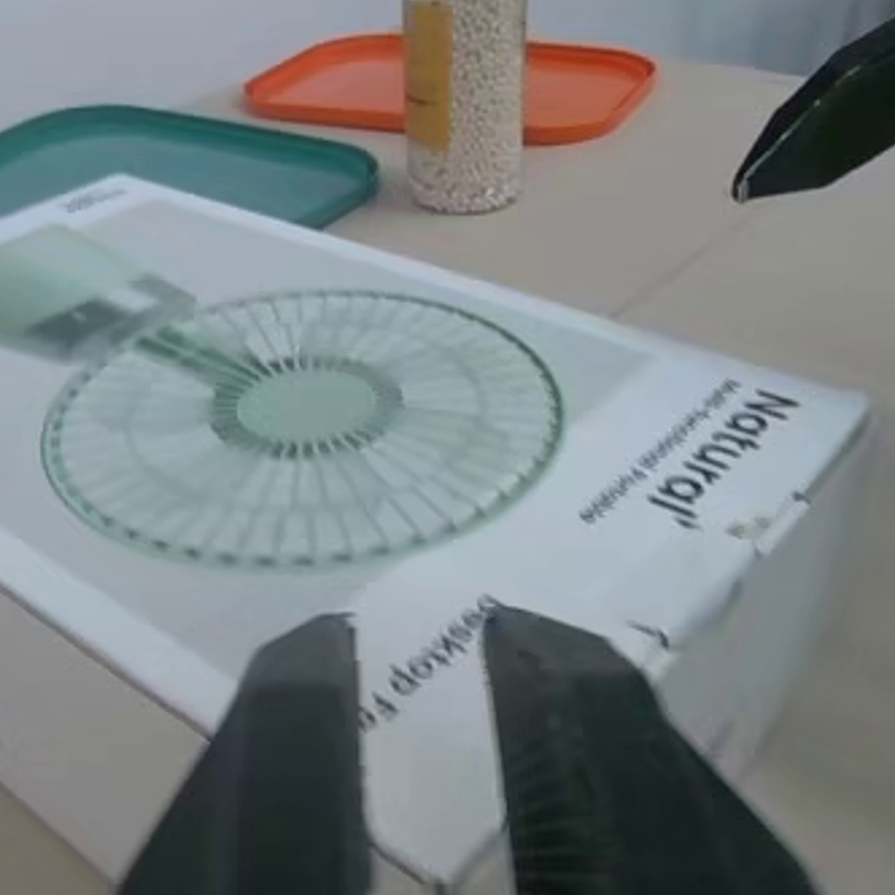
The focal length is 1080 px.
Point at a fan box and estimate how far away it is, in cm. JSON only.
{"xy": [125, 432], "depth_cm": 22.2}
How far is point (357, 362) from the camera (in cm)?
24.2
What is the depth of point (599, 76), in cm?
68.8
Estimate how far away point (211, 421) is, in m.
0.224
